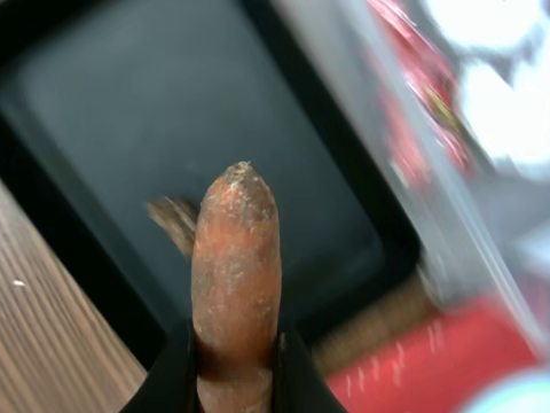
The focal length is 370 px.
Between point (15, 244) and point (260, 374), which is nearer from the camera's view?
point (260, 374)

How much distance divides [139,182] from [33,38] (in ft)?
0.369

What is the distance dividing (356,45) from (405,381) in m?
0.247

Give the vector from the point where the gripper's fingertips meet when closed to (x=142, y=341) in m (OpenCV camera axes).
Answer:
(-0.083, 0.061, 0.159)

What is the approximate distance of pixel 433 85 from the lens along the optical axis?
252mm

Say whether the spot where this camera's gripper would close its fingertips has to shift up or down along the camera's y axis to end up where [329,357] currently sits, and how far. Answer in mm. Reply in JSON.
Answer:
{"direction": "down", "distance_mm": 79}

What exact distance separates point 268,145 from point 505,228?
7.23 inches

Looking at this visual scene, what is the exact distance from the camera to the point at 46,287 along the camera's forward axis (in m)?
0.247

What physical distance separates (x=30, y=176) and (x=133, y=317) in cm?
11.9

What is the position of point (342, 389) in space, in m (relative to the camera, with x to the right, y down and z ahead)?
(0.050, 0.138, 0.285)

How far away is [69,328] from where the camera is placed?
0.253 metres

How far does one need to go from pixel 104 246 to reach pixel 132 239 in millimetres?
19

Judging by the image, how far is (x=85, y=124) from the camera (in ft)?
0.777

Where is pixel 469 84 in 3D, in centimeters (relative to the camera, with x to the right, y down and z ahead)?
(12.4, -7.9, 25.2)

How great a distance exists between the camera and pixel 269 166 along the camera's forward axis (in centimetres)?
25.9

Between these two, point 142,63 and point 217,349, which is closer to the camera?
point 217,349

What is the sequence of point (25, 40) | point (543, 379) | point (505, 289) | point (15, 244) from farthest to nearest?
point (543, 379), point (505, 289), point (15, 244), point (25, 40)

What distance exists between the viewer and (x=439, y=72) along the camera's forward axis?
0.251 m

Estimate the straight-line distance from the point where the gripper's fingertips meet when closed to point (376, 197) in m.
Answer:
0.177

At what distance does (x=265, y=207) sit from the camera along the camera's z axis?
76mm

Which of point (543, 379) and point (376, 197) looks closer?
point (376, 197)

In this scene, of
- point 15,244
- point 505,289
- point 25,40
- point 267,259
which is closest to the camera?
point 267,259

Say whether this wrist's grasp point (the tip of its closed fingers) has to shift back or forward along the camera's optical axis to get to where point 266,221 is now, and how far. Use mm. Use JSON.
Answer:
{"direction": "back", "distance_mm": 19}

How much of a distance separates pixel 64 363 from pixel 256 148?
20.8 centimetres

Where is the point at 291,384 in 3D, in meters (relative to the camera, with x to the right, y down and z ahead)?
(0.003, 0.031, 0.064)

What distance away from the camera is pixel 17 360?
0.250 meters

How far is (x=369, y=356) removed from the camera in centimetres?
28.8
